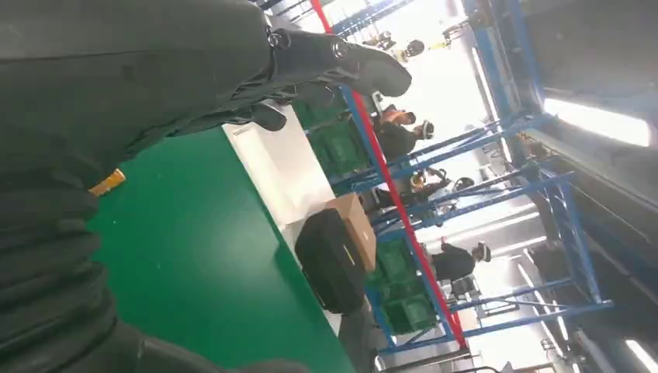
Can you tell how far the spot at pixel (x=316, y=259) is from the camera, in meters? Number only.
0.88
Less than 1 m between the lens and the spot at pixel (x=318, y=114)? Reply YES or NO.
NO
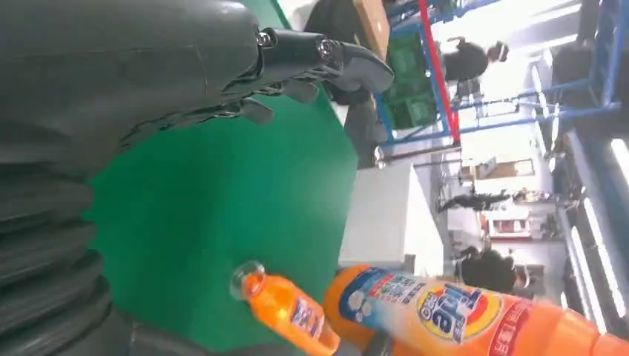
Can you tell how far the spot at pixel (x=275, y=323) is from the camera, in meters? Number only.
0.53
